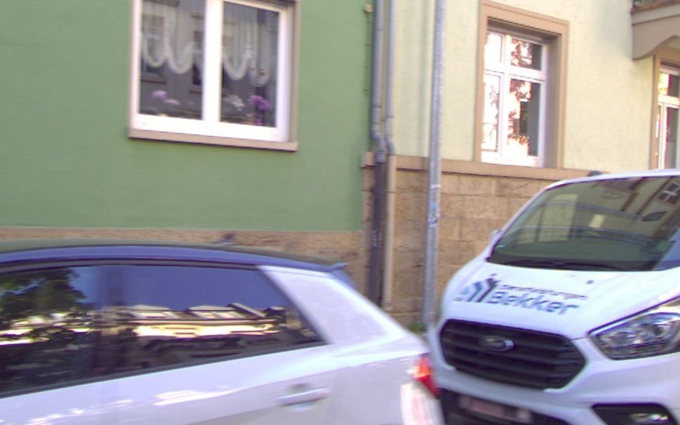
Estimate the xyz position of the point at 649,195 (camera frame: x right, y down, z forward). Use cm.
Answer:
(248, -13, 615)

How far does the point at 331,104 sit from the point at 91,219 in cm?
306

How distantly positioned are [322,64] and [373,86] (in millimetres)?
700

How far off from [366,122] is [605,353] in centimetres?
491

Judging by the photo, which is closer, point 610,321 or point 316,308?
point 316,308

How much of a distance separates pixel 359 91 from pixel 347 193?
3.79ft

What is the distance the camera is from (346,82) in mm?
8272

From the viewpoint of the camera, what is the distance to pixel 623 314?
419cm

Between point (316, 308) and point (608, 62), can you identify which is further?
point (608, 62)

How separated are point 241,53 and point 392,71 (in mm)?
1928

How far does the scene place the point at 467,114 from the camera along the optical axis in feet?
31.3

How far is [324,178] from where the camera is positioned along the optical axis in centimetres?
815

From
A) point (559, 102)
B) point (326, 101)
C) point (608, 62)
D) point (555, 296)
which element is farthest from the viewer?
point (608, 62)

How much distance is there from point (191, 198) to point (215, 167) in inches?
16.2

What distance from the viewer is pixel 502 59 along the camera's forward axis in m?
10.3

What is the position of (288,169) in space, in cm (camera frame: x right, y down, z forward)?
(-59, -46, 781)

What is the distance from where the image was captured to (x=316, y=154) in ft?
26.3

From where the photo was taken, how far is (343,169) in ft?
27.2

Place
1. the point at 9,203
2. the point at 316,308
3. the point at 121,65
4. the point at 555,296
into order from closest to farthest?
the point at 316,308 → the point at 555,296 → the point at 9,203 → the point at 121,65

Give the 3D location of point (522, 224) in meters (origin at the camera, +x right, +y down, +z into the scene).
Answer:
(1.37, 0.09, 5.65)

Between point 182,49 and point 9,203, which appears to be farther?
point 182,49

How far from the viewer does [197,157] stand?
7.11 m

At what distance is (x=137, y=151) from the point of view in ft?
22.0
